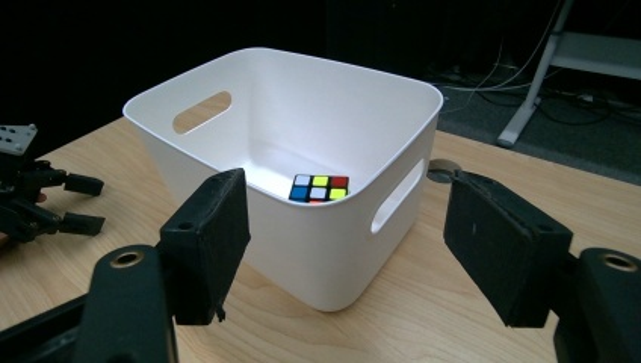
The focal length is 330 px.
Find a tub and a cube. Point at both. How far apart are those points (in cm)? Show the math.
Tub: pixel (333, 250), depth ≈ 21.6 cm
Cube: pixel (318, 188), depth ≈ 32.2 cm
Gap across the image ≈ 4.0 cm
Depth gap = 32.2 − 21.6 = 10.6 cm
Distance = √(gap across the image² + depth gap²) = √(4.0² + 10.6²) = 11.3 cm
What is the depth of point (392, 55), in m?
1.616
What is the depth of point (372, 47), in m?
1.480
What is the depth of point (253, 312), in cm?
29.9
